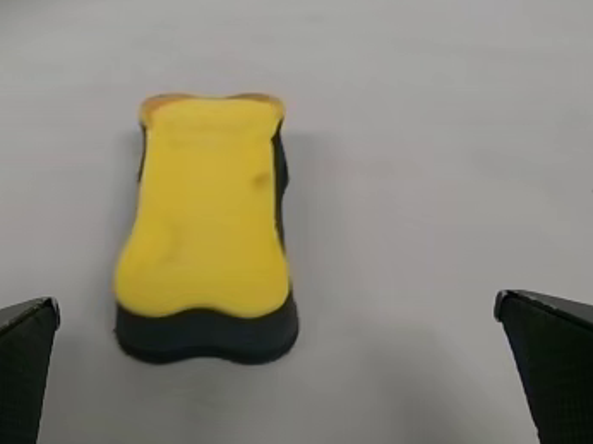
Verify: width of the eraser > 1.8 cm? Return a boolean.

True

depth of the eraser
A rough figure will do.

About 14 cm.

